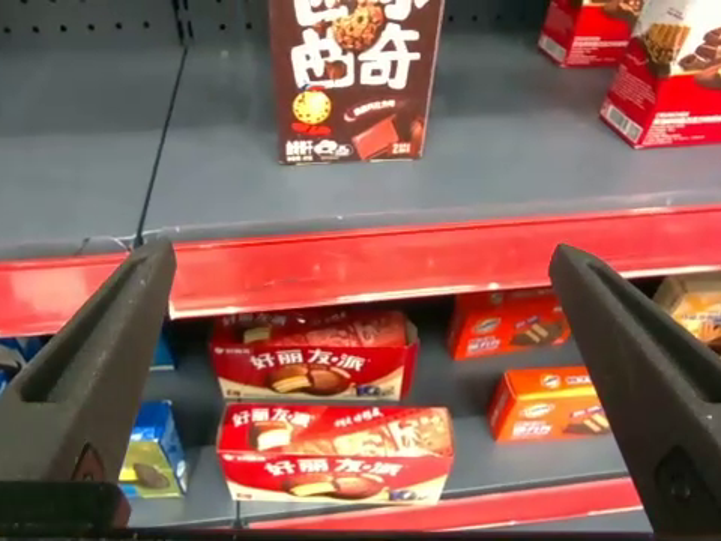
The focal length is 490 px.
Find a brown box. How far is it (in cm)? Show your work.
Pixel: (355, 45)
Opposite edges: (275, 81), (431, 81)
Span in pixels = 431 - 275 = 156 px
Physical span ~ 8.9 cm
Depth = focal length * physical span / span in pixels = 490 * 8.9 / 156 = 28.0 cm
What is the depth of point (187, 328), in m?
0.71
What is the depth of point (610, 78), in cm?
42.1
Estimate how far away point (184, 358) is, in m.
0.68
